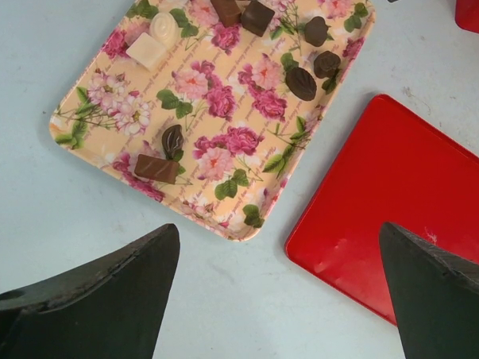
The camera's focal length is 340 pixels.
### Is the gripper lined up with the flower-print tray at 214,90 to within 4 centimetres?
No

### How far away along the pointing direction is the flower-print tray at 214,90 from the gripper fingertips?
About 21.1 centimetres along the axis.

